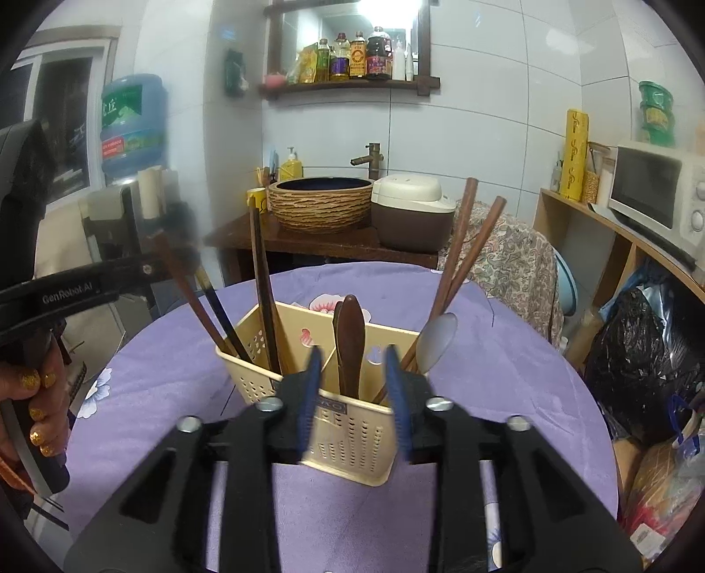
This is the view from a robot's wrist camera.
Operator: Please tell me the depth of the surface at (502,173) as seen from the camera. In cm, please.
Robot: It's 95.4 centimeters away.
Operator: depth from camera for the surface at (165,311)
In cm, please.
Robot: Around 88.2 centimeters.
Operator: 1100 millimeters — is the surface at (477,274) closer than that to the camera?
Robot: Yes
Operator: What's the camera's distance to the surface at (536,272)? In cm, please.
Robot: Estimated at 65.8 centimeters.
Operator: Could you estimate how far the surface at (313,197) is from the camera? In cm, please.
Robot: Around 74.8 centimeters.
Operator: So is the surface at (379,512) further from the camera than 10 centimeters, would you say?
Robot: Yes
